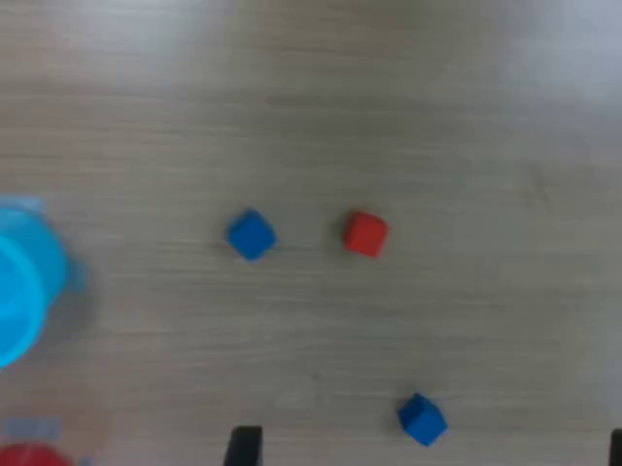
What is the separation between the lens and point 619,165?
17.85 inches

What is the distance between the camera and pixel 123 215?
43.2 centimetres

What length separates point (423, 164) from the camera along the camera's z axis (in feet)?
1.45

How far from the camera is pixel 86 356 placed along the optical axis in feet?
1.50

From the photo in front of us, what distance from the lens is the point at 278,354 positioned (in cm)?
47.1

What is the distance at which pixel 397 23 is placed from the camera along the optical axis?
41.2 centimetres

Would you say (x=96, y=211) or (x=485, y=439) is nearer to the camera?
(x=96, y=211)

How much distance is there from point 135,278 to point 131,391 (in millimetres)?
94

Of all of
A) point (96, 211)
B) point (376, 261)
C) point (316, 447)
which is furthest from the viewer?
point (316, 447)

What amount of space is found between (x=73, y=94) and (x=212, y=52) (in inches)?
3.89

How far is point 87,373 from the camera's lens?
46.1 centimetres

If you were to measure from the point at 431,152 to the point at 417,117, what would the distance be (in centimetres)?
2.8

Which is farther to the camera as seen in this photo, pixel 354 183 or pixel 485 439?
pixel 485 439

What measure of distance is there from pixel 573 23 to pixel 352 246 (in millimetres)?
220

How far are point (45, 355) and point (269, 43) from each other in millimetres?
286

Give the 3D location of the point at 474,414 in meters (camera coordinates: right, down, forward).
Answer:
(0.138, 0.150, 0.502)

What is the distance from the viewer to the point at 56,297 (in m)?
0.43

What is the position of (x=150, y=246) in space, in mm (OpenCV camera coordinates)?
(-118, 8, 440)

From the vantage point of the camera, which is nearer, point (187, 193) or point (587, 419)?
point (187, 193)

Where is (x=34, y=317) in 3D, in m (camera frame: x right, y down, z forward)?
(-0.168, 0.051, 0.367)

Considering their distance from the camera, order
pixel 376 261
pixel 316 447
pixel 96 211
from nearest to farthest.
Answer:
1. pixel 96 211
2. pixel 376 261
3. pixel 316 447

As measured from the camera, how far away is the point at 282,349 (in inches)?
18.52

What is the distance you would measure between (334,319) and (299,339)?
32 millimetres
